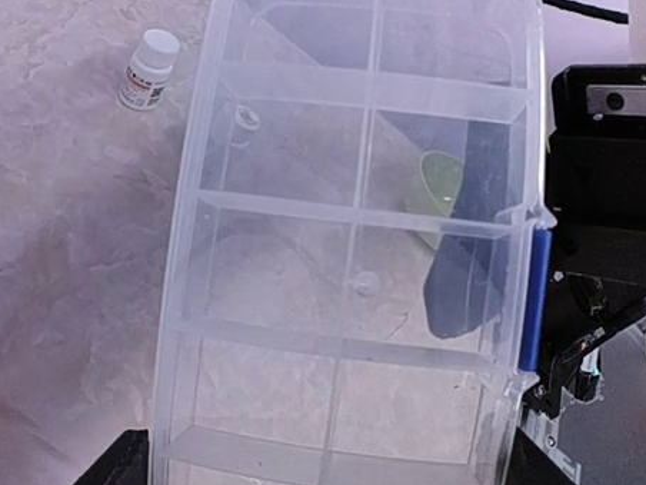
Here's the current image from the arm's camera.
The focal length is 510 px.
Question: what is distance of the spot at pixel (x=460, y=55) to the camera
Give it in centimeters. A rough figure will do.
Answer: About 8 cm.

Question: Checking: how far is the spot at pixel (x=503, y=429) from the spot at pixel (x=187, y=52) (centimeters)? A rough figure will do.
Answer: About 45 cm.

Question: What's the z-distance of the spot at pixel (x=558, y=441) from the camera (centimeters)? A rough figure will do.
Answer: About 40 cm.

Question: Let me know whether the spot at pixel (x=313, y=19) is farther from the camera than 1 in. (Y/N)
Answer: Y.

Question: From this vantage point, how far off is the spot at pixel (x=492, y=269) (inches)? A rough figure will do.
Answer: About 3 in.

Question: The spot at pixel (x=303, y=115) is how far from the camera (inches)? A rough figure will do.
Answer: About 3 in.

